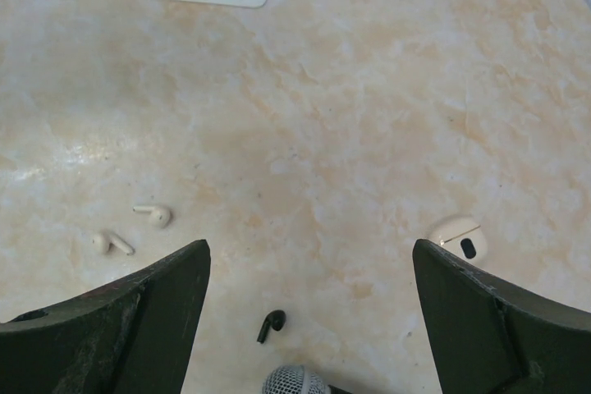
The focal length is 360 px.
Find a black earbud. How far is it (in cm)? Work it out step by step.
Pixel: (276, 318)
Edges: (258, 338), (284, 312)
Size in pixels = √((284 - 258)² + (338 - 312)²) = 37 px
True size ≈ 2.9 cm
Distance = focal length × true size / size in pixels = 360 × 2.9 / 37 = 28.2 cm
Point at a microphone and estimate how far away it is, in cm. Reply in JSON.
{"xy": [295, 375], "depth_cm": 26.0}
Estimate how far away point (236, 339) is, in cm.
29.0
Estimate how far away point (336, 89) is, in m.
0.361
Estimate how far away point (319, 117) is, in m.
0.350
